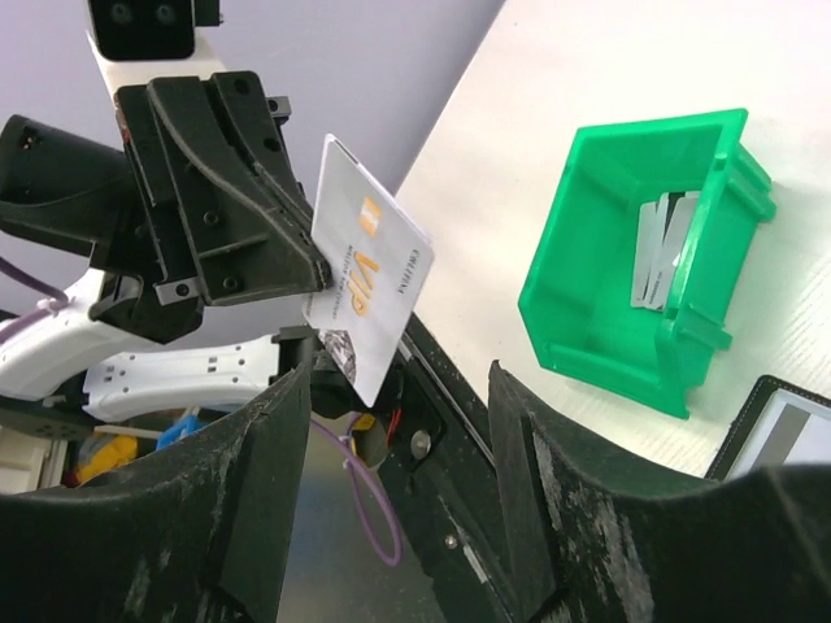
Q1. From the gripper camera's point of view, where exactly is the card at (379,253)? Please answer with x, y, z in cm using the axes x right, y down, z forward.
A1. (-1.2, -1.8, 15.2)

